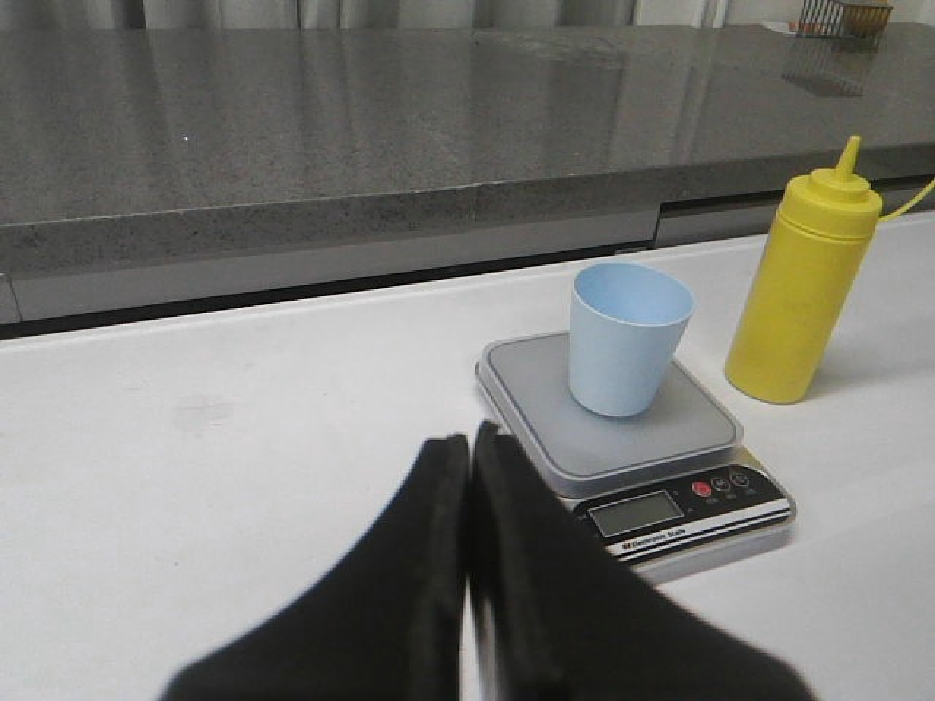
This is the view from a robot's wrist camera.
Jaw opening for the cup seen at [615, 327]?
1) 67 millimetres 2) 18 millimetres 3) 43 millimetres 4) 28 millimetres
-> 1
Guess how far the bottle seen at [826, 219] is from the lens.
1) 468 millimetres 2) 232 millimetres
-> 1
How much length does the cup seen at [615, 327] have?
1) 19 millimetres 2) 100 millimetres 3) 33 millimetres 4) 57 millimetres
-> 2
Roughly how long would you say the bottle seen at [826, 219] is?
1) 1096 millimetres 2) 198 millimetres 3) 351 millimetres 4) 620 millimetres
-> 2
